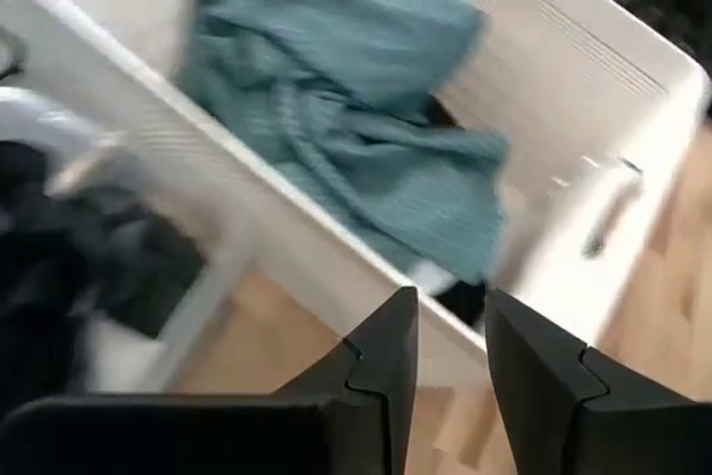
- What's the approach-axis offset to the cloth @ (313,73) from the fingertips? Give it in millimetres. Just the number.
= 239
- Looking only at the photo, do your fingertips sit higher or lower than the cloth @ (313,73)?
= lower
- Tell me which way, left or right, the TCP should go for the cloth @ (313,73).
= left
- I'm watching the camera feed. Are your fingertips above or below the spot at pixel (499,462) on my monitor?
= above
